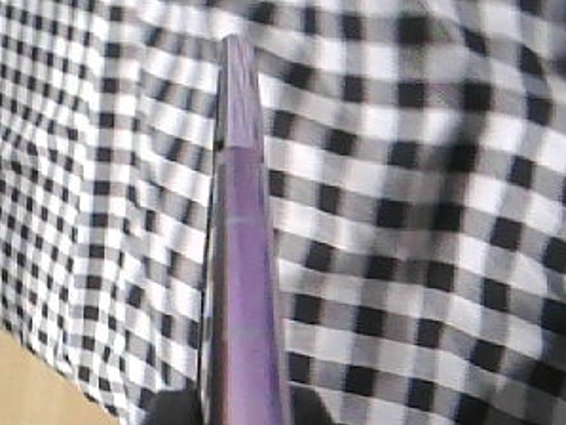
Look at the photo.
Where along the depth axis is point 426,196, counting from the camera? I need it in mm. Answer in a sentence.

Measured from the camera, point 426,196 is 306 mm away.

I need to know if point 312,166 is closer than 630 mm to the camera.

Yes.

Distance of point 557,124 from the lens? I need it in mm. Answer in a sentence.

Point 557,124 has a depth from the camera of 283 mm.

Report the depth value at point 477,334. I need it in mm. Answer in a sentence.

The picture puts point 477,334 at a depth of 307 mm.

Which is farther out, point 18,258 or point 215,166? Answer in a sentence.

From the camera's viewpoint, the farther of point 18,258 and point 215,166 is point 18,258.

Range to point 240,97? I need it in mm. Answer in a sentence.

Relative to the camera, point 240,97 sits at a depth of 193 mm.

